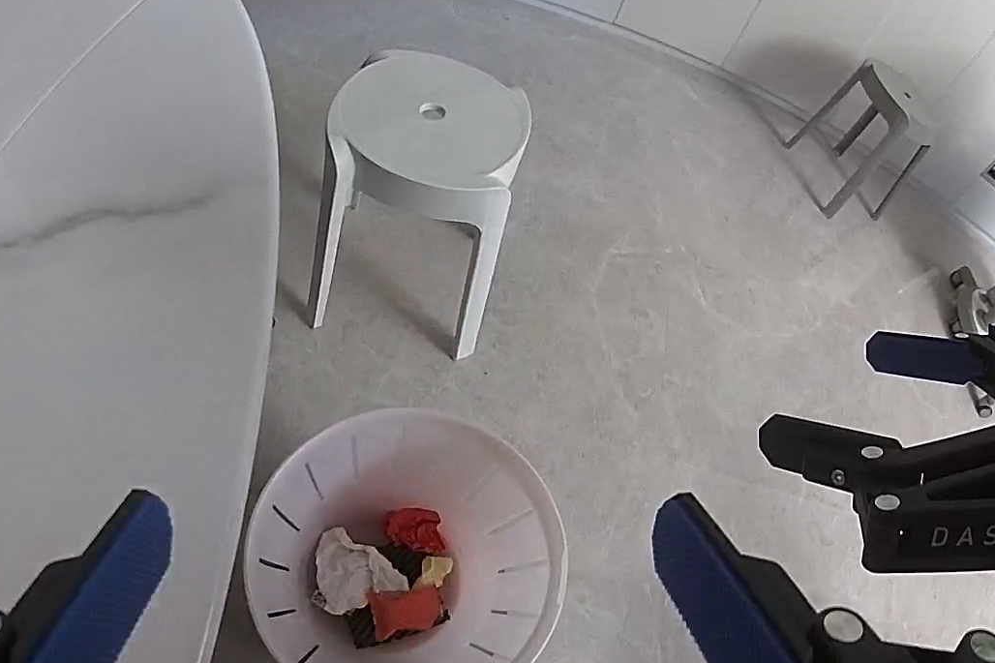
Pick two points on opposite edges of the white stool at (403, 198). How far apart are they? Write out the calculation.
Real size ~ 25.1 cm
Edges: (322, 180), (507, 221)
Apparent size = sqrt((507 - 322)**2 + (221 - 180)**2) = 189 px
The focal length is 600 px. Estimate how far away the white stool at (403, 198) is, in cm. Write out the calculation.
Depth = focal length * real size / apparent size = 600 * 25.1 / 189 = 79.7 cm
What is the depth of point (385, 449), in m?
0.527
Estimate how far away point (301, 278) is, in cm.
112.3
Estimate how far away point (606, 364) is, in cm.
111.0
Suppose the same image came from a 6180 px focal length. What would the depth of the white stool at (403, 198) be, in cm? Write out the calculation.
Depth = focal length * real size / apparent size = 6180 * 25.1 / 189 = 820.7 cm
